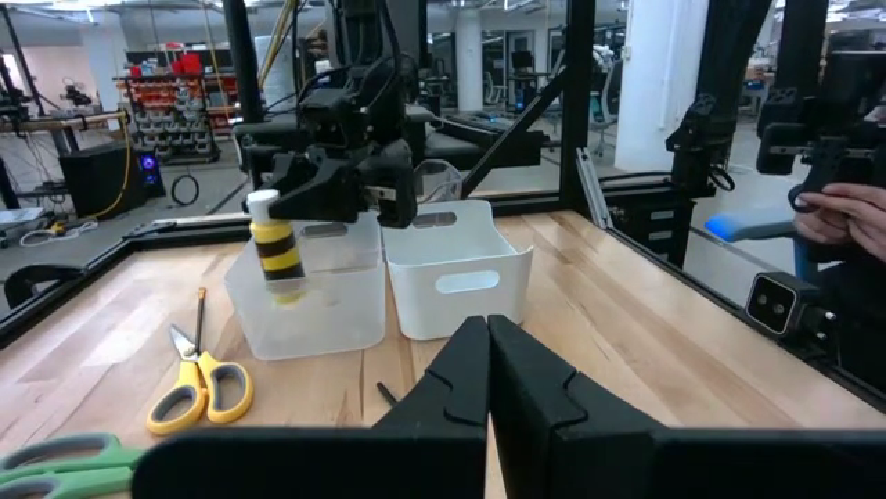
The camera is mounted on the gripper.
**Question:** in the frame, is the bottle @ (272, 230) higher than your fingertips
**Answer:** Yes

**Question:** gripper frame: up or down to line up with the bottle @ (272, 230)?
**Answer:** Down

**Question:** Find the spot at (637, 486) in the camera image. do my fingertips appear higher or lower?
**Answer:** Higher

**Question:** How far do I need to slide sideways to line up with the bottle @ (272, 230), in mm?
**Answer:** Left 158 mm

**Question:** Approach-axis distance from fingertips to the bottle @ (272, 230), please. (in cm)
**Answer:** 26.2 cm

